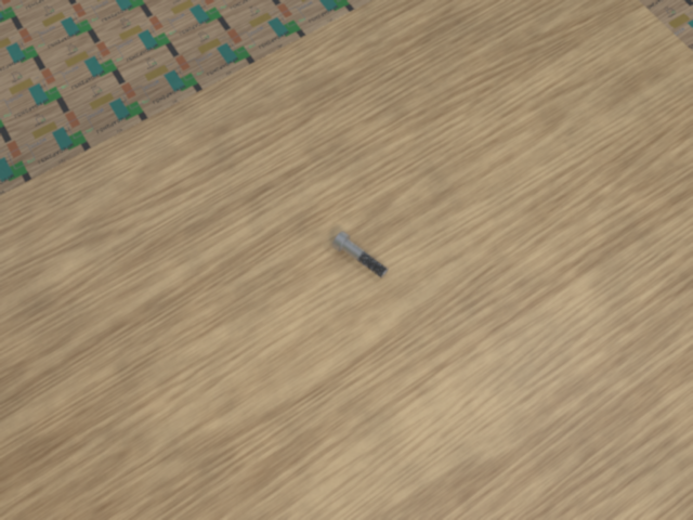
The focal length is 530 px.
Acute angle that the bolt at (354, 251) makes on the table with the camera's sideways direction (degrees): 38°
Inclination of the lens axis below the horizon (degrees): 71°
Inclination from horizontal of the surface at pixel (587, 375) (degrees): 0°
